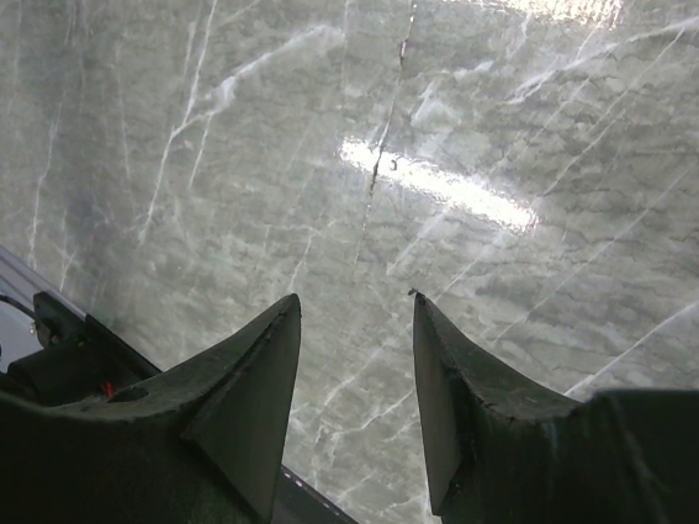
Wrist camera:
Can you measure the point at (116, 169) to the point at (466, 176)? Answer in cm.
29.2cm
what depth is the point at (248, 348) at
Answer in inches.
4.0in
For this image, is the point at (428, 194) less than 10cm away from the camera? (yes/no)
no
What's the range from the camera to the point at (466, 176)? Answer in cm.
22.6cm
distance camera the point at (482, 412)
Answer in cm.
6.4cm
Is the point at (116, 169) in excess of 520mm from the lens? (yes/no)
no
